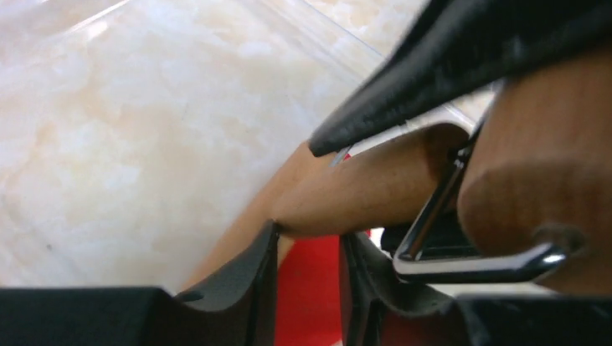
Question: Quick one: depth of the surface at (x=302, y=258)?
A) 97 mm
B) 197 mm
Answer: B

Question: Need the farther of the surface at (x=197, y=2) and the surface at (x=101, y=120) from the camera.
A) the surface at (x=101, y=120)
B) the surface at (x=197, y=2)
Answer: B

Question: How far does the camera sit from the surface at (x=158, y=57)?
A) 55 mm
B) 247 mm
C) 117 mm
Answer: B

